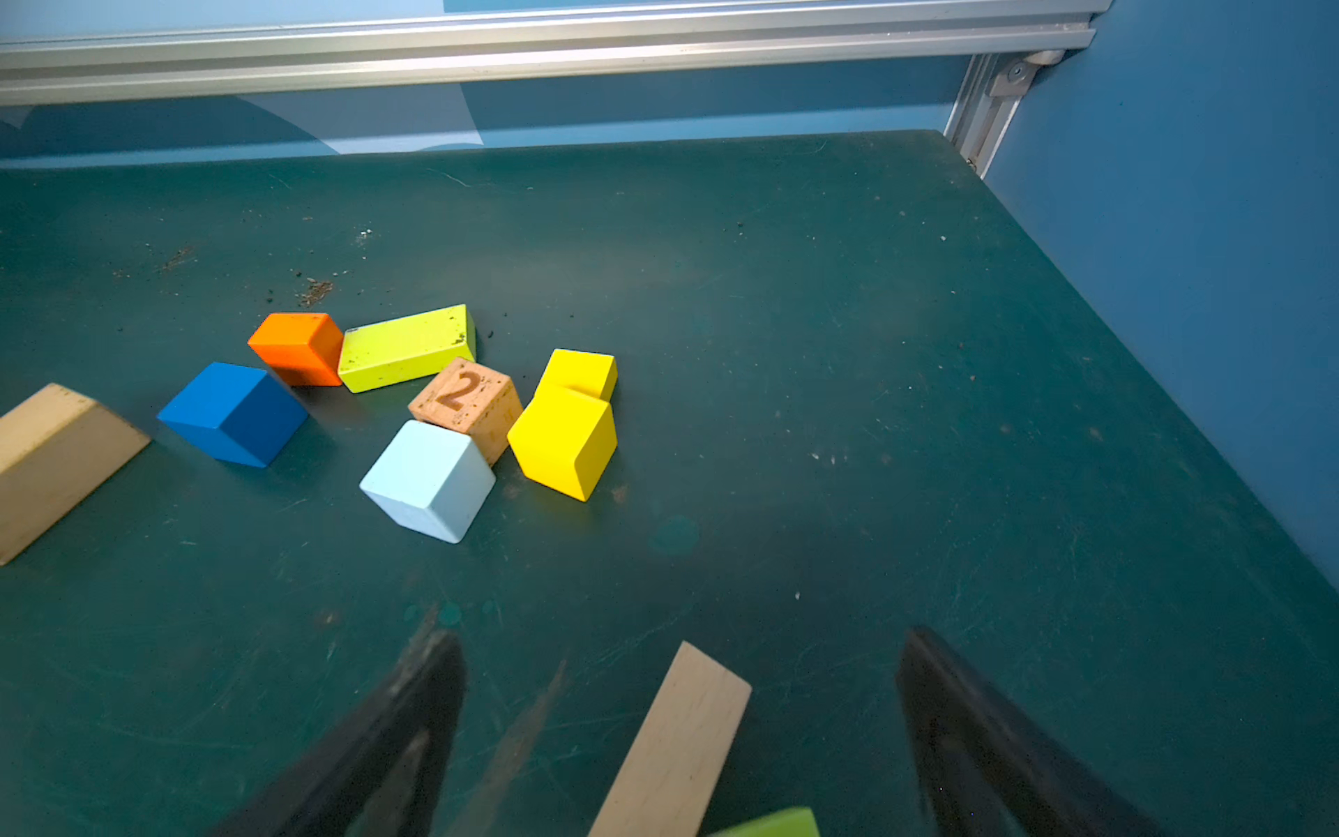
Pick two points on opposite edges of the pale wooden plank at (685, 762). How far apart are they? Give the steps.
Real size ≈ 2.5 cm
Edge pixels: (635, 738), (718, 778)
Apparent size = √((718 − 635)² + (778 − 738)²) = 92 px
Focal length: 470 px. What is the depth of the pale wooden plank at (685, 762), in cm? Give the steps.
Distance = focal length × real size ÷ apparent size = 470 × 2.5 ÷ 92 = 12.8 cm
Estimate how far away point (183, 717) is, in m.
0.152
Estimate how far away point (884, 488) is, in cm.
20.0
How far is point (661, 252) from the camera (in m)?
0.306
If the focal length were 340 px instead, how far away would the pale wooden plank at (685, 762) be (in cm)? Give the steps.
Distance = focal length × real size ÷ apparent size = 340 × 2.5 ÷ 92 = 9.2 cm
